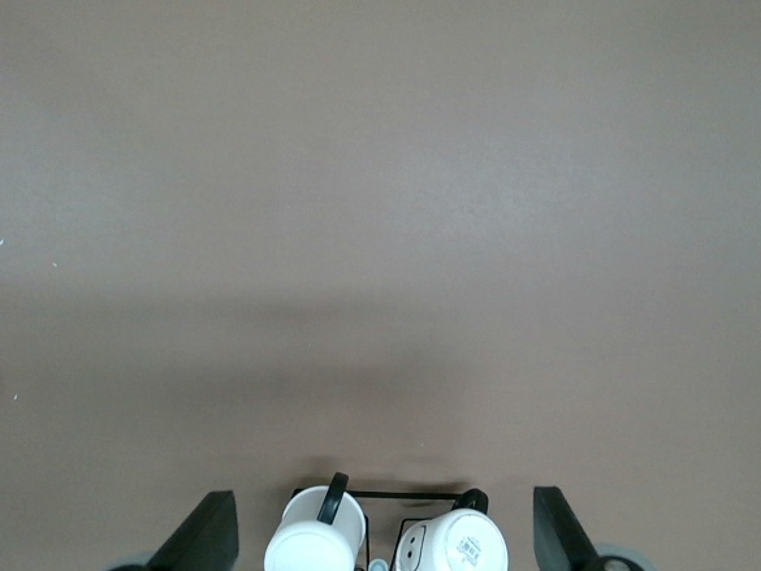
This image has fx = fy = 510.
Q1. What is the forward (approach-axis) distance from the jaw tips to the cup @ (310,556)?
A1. 30.2 cm

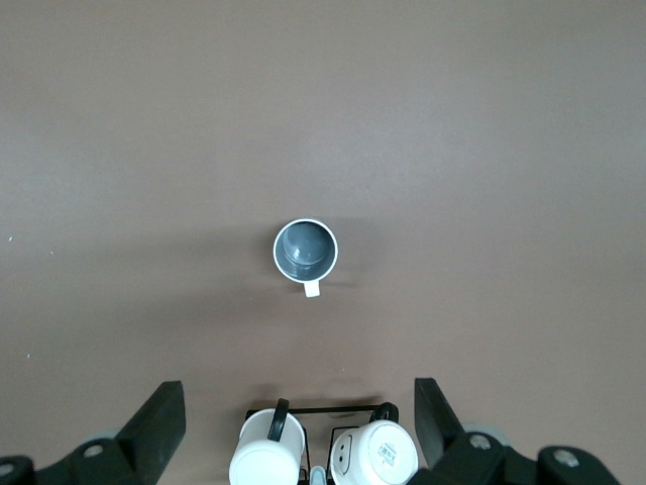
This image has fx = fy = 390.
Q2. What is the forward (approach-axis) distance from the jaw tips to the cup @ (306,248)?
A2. 43.7 cm

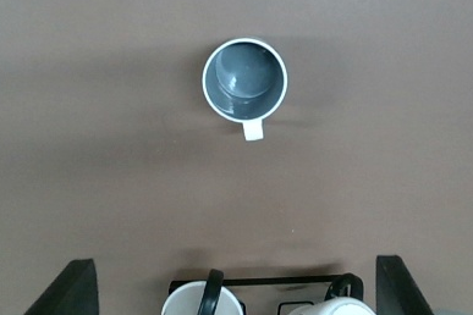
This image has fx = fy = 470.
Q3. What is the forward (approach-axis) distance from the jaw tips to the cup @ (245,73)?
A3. 39.9 cm

